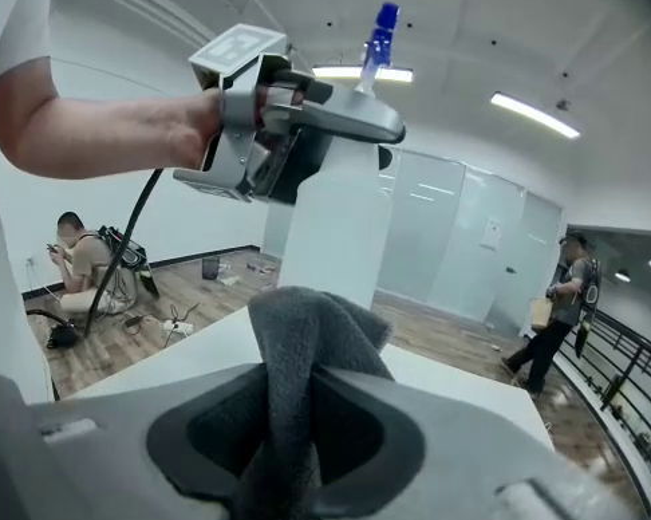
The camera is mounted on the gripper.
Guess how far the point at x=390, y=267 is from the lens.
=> Somewhere near 11 ft.
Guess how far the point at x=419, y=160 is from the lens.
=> Somewhere near 10 ft.
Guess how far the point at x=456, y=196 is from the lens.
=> Somewhere near 10 ft.
